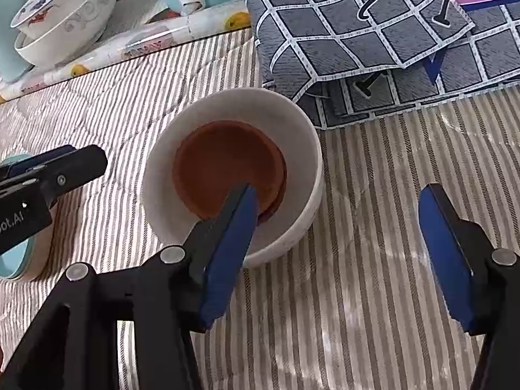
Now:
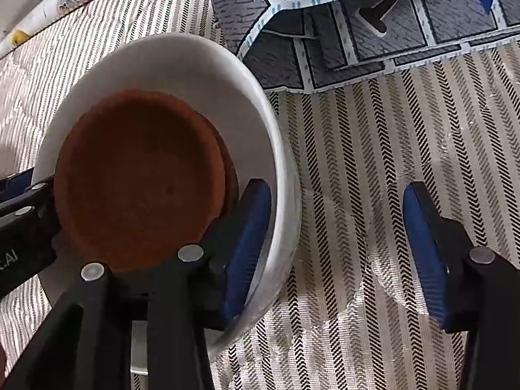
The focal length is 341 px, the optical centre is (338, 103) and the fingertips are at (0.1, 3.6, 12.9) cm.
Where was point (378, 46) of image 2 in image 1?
[365, 104]
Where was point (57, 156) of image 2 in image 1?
[173, 156]
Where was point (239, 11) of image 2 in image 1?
[292, 79]
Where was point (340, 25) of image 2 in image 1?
[344, 91]
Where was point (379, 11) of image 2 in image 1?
[367, 83]
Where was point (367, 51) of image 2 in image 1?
[359, 106]
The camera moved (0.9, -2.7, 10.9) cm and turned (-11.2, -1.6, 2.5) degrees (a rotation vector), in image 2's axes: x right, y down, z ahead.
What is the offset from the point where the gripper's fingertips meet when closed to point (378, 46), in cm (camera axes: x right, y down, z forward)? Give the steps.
Match in image 1: (365, 104)
Lens distortion: small
With the camera's turn undone = (365, 104) rotated by (11.2, 1.6, -2.5) degrees = (374, 35)
Disparity in y = 35 - 46 = -11 px
Pixels from centre = 35 - 103 = -68 px
Depth = (focal length × move down - pixels from centre × move ahead) / disparity = (341 × (-2.7) - (-68) × 10.9) / (-11) = (-920.7 - (-741.2)) / (-11) = -179.5 / (-11) = 16.3 cm
Right of the camera = (x - centre x) × depth / focal length = (378 - 338) × 16.3 / 341 = 1.9 cm
Down from the camera = (y - centre y) × depth / focal length = (46 - 103) × 16.3 / 341 = -2.7 cm
Offset = (right, down, depth) - fingertips = (1.9, -2.7, 16.3) - (0.1, 3.6, 12.9) = (1.8, -6.3, 3.4) cm
Between the fingers? no
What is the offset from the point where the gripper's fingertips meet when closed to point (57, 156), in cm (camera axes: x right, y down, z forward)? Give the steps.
Match in image 1: (173, 156)
Lens distortion: too large to triangulate
Estimated depth ≈ 11.0 cm
Right of the camera ≈ -12.4 cm
Down from the camera ≈ 2.3 cm
Offset = (right, down, depth) - fingertips = (-12.4, 2.3, 11.0) - (0.1, 3.6, 12.9) = (-12.5, -1.3, -1.9) cm
Between the fingers? no
